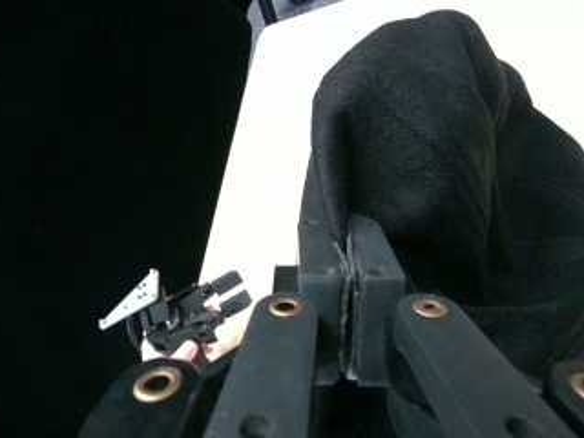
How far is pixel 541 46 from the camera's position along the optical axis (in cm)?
38.4

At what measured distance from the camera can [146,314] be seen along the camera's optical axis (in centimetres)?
48.5

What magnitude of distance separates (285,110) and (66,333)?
99.5 centimetres

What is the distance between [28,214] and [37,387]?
19.56 inches

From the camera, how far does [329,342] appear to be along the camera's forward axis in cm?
8.4

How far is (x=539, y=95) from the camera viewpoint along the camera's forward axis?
0.378 m

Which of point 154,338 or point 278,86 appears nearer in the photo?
point 154,338

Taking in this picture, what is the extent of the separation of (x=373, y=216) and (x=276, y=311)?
0.198ft

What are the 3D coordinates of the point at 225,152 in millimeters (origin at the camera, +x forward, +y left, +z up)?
(1545, 257, 258)

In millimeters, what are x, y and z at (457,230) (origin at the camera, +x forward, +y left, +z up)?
(124, -52, -4)

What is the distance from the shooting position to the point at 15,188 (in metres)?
1.067

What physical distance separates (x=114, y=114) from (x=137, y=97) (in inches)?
3.87

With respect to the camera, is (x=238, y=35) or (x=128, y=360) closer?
(x=128, y=360)

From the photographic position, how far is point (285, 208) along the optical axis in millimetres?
593

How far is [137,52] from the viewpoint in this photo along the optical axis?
127.2 centimetres

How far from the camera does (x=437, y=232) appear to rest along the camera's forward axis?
0.123 m

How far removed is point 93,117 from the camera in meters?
1.192

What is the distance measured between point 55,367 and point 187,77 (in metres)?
1.017

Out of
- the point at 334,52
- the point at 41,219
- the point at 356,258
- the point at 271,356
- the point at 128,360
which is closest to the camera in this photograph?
the point at 271,356

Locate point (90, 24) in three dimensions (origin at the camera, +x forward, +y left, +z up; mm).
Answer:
(1164, 589, 569)

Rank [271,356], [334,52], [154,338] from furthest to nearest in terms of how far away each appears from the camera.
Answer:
1. [334,52]
2. [154,338]
3. [271,356]

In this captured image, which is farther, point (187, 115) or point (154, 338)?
point (187, 115)

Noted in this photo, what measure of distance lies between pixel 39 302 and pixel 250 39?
120.8 centimetres
